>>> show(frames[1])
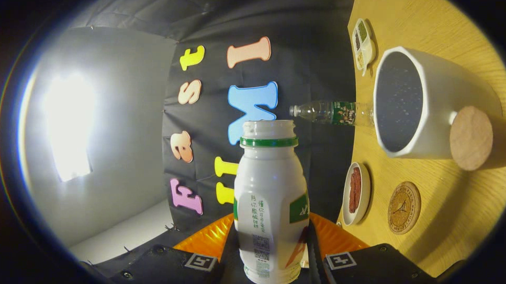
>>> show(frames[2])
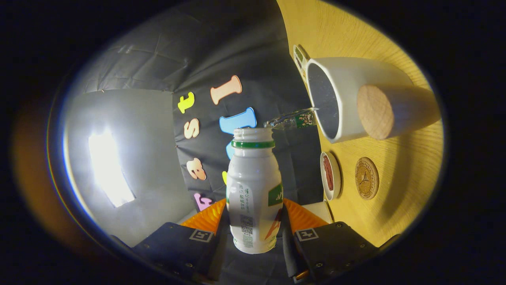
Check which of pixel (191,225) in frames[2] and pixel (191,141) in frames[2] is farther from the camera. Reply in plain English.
Pixel (191,141) in frames[2] is farther.
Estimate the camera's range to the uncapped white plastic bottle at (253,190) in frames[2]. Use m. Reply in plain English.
The uncapped white plastic bottle at (253,190) in frames[2] sits about 0.090 metres away.
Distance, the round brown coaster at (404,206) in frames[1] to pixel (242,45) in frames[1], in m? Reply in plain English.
The distance is about 1.080 metres.
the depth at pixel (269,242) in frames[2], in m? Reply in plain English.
Depth: 0.103 metres.
